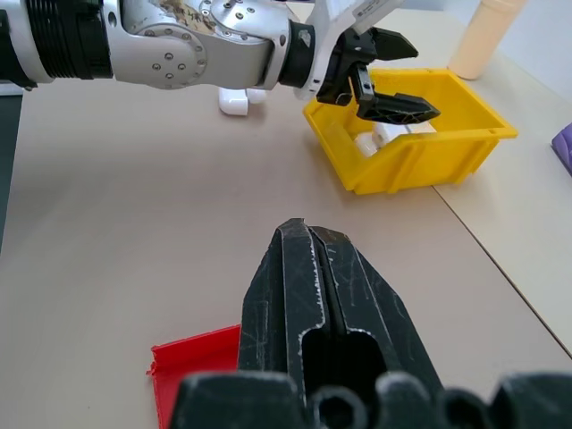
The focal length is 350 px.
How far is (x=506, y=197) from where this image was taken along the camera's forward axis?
38.1 centimetres

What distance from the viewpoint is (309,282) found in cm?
6.5

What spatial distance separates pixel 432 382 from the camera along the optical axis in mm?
56

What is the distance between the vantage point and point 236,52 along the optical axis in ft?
0.818

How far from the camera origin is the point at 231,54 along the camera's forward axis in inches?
9.85

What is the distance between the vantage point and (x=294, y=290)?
6.3 centimetres

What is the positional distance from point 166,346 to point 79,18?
0.202 metres

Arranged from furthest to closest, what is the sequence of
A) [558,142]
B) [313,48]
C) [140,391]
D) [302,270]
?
[558,142] → [313,48] → [140,391] → [302,270]

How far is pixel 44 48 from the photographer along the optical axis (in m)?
0.216

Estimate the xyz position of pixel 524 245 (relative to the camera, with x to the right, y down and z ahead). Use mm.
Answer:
(233, 31, 337)

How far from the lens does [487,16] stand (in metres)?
0.507

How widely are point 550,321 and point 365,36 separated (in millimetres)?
273

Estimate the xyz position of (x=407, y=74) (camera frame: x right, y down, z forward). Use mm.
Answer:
(134, -150, 378)

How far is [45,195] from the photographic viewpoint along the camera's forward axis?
0.281 metres

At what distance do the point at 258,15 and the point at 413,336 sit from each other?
25.4 centimetres

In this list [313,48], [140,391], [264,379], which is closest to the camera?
[264,379]

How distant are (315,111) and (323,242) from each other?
30.7 centimetres

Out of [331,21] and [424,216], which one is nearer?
[331,21]

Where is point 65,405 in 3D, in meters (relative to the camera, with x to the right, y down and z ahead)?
(-0.120, 0.106, 0.192)

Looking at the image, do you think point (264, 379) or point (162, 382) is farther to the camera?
point (162, 382)

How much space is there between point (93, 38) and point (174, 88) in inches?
2.40

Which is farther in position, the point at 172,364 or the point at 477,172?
the point at 477,172

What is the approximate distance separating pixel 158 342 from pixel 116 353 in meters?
0.025
